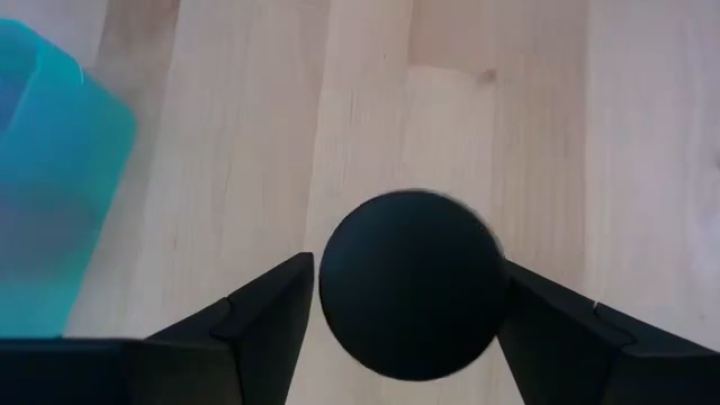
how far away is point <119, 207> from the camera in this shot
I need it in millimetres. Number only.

204

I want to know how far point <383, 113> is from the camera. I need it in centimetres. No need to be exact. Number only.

20

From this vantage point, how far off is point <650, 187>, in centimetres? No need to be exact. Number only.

18

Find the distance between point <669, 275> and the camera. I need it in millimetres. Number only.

173

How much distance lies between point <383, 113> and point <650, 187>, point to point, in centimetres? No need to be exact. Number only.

14

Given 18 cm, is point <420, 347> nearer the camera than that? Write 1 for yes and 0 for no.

1

